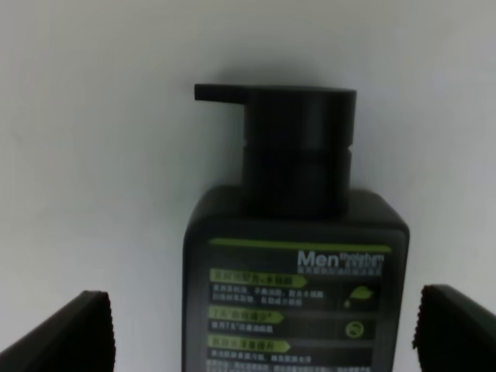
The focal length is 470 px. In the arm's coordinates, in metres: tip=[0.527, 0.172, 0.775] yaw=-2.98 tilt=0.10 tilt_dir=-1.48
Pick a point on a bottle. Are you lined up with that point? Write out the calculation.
Bottle: at (294, 294)
Where the gripper would land: (263, 284)
Offset right in the image ≈ 0.010 m
Offset up in the image ≈ -0.004 m
Image right, in the arm's axes = (cos(yaw), sin(yaw)) = (cos(-2.98), sin(-2.98)) = (-0.987, -0.161)
Image up, in the arm's axes = (-sin(yaw), cos(yaw)) = (0.161, -0.987)
Move = offset right * image right + offset up * image up = 0.010 * (-0.987, -0.161) + (-0.004) * (0.161, -0.987) = (-0.011, 0.002) m
Goal = tip + move = (0.527, 0.172) + (-0.011, 0.002) = (0.516, 0.174) m
Length of the move = sqrt((-0.011)^2 + 0.002^2) = 0.011 m
Lined up (within 0.02 m)? 0.011 < 0.02, so yes
